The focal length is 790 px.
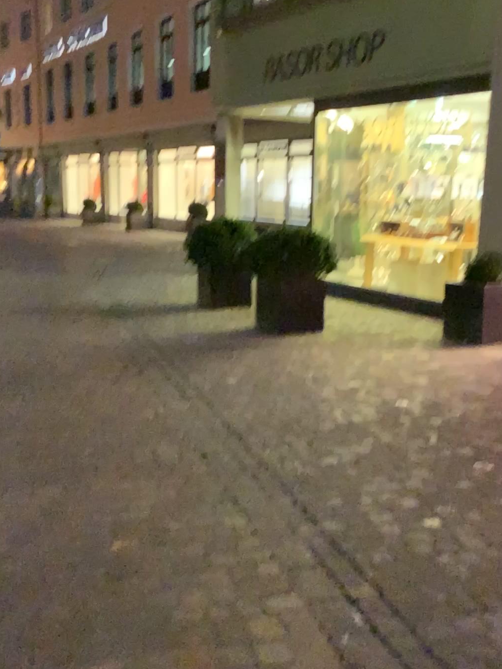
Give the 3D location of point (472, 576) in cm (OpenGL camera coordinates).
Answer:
(76, -83, -266)

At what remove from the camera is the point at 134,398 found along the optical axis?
16.1 feet

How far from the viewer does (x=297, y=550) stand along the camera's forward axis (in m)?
2.88

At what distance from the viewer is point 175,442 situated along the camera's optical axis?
4073mm

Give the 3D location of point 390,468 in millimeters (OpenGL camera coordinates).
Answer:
(668, -645, -3737)

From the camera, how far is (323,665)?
217cm

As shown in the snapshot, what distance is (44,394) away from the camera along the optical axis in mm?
4931

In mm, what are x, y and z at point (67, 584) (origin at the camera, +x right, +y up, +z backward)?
(-593, -806, -2544)

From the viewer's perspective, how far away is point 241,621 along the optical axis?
2383 millimetres

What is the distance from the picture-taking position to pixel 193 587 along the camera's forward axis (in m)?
2.57

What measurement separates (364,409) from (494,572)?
2110 millimetres

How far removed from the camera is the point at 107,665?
2.11 m

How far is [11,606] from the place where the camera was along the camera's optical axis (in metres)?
2.39
